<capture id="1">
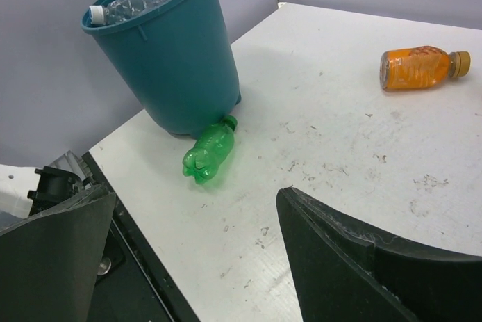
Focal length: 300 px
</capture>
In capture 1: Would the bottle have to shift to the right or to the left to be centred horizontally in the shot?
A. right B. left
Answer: B
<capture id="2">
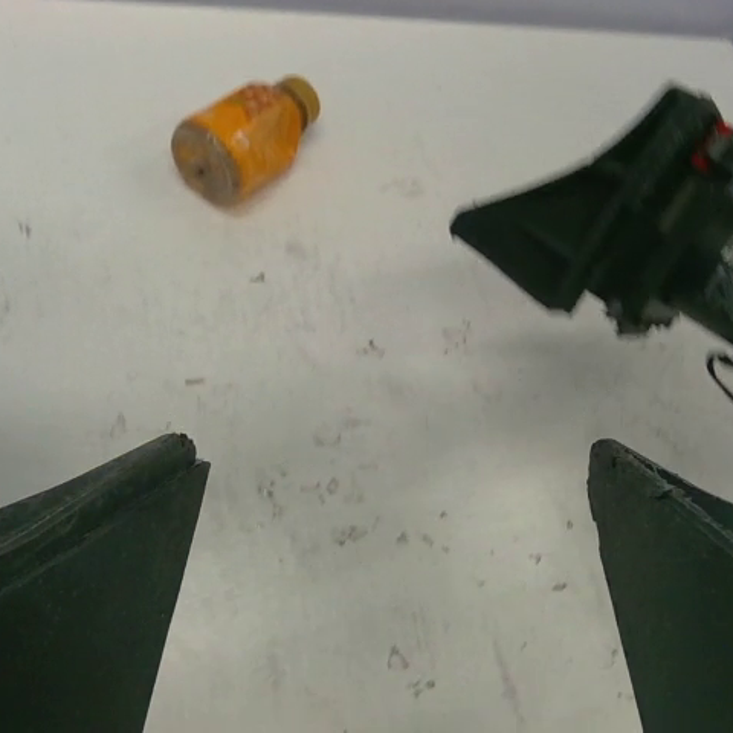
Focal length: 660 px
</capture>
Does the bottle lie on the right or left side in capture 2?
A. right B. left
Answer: B
